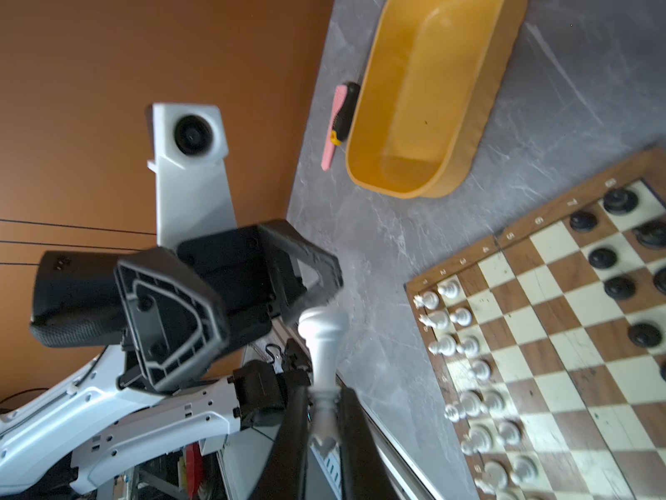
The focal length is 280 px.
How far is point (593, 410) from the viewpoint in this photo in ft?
0.725

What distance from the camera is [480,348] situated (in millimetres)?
286

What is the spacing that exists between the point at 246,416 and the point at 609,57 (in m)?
0.541

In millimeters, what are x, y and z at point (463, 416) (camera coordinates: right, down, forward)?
(132, 159, 295)

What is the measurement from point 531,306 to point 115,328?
33.8 cm

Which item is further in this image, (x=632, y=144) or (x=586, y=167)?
(x=586, y=167)

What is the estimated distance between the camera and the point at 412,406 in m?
0.361

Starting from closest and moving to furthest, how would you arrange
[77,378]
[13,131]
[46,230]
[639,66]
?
[639,66] → [77,378] → [13,131] → [46,230]

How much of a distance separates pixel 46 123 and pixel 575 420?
767 mm

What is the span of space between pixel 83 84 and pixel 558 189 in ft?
2.242

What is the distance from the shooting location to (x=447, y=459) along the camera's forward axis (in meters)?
0.322

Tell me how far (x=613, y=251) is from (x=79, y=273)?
0.386m

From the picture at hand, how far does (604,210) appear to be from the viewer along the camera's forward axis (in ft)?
0.727

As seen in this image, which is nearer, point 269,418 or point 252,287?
point 252,287

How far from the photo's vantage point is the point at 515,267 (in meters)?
0.266

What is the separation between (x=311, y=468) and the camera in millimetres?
513

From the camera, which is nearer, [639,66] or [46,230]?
[639,66]

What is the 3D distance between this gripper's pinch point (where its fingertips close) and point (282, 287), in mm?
91

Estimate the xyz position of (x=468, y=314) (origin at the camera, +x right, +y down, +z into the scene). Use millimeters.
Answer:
(138, 61, 293)

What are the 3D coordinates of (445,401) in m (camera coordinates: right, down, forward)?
(0.121, 0.153, 0.313)

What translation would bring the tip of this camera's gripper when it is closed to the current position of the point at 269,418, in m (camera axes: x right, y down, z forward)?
(-0.093, 0.191, 0.333)

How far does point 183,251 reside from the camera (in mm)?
159

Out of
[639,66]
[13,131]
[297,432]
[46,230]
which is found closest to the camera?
[297,432]

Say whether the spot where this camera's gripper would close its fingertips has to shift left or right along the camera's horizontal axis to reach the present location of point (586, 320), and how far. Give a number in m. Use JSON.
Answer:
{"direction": "right", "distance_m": 0.201}

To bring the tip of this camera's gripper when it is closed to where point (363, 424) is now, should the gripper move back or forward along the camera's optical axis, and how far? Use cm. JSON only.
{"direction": "back", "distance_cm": 1.9}

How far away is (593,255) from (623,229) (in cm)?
2.4

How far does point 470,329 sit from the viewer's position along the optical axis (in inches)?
11.57
